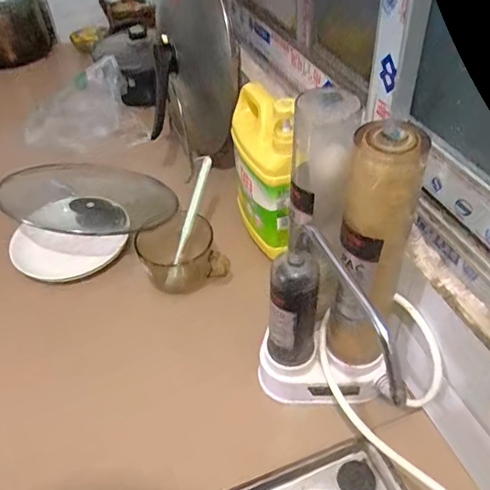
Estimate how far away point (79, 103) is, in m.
0.903
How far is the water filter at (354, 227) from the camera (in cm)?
46.7
